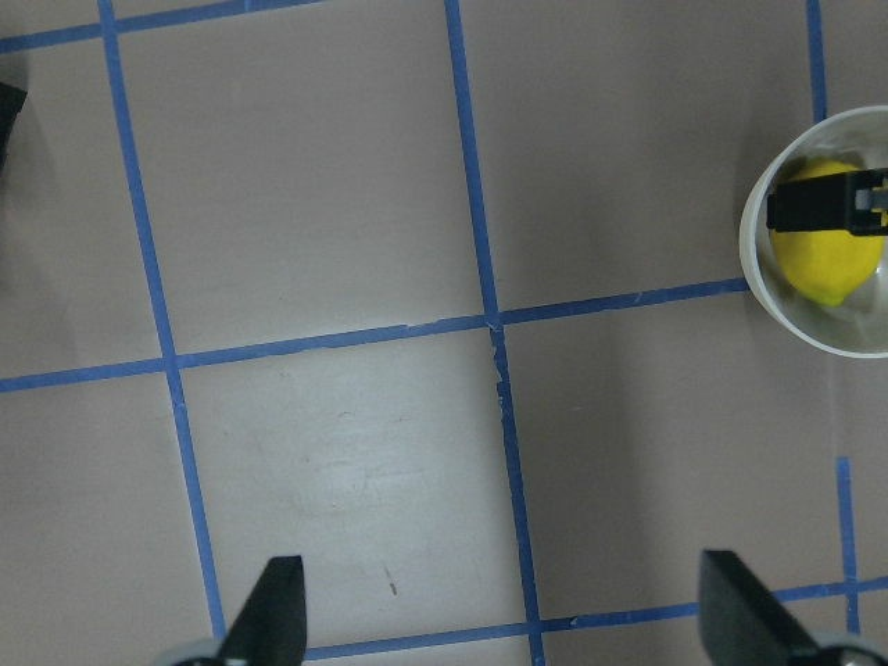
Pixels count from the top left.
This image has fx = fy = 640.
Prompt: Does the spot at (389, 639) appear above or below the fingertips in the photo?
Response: The spot at (389, 639) appears below the fingertips in the photo.

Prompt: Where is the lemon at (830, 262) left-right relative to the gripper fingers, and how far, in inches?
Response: The sideways correction needed to align the end effector with the lemon at (830, 262) is 8.8in to the right.

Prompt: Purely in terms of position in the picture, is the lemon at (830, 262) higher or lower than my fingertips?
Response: The lemon at (830, 262) is higher in the picture.

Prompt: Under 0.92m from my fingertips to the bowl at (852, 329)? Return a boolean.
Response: true

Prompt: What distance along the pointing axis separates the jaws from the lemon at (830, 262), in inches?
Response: Depth-wise, along the approach, the lemon at (830, 262) lies in front of the fingers by 9.9in.

